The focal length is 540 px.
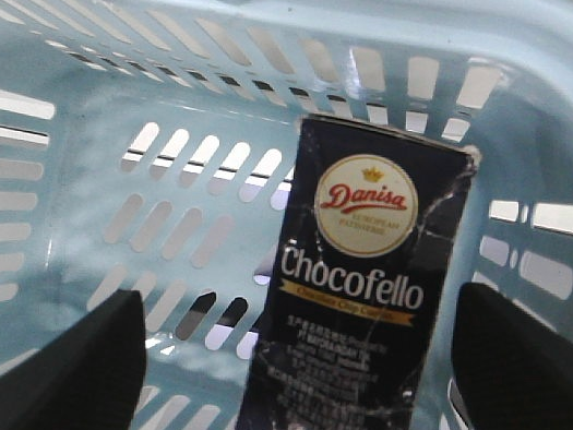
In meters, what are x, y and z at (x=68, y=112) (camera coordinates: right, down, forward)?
(-0.122, -0.057, 0.304)

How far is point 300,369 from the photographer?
12.4 centimetres

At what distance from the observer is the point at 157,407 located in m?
0.269

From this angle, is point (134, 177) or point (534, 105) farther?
point (134, 177)

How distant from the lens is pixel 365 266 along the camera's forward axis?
4.63 inches

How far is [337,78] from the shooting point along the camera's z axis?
0.184m

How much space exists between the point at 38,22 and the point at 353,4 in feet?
0.489

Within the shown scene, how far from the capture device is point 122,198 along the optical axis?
31.0 centimetres

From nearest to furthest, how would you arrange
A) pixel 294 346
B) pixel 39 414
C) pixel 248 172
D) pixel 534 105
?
pixel 39 414 → pixel 294 346 → pixel 534 105 → pixel 248 172

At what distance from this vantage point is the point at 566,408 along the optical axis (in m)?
0.076

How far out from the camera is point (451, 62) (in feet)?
0.465

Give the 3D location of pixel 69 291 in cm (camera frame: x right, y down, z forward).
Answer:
(-12.4, 4.4, 31.5)

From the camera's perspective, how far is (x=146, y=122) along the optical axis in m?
0.306

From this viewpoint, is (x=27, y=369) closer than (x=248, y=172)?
Yes

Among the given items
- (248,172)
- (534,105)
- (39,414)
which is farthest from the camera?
(248,172)

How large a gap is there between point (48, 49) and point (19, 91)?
0.095 feet

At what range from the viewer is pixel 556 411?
0.260 ft

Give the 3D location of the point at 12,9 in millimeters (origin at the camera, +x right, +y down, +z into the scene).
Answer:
(-104, -78, 205)

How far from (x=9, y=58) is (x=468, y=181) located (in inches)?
8.84

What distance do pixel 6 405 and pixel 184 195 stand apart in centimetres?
23.3

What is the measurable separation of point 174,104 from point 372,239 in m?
0.212

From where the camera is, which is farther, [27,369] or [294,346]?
[294,346]

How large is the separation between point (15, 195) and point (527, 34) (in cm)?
26.1
